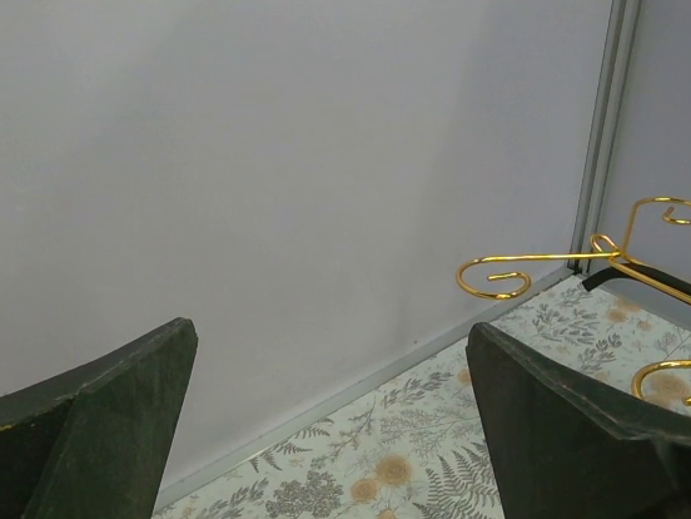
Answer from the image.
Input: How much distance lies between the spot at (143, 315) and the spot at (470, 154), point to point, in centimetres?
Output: 43.1
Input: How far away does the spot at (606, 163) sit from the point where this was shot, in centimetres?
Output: 76.7
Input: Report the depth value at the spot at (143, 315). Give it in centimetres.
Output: 46.4
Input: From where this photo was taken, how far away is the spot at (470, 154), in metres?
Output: 0.625
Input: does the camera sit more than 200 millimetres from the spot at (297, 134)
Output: yes
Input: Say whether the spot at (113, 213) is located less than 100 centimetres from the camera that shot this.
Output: yes
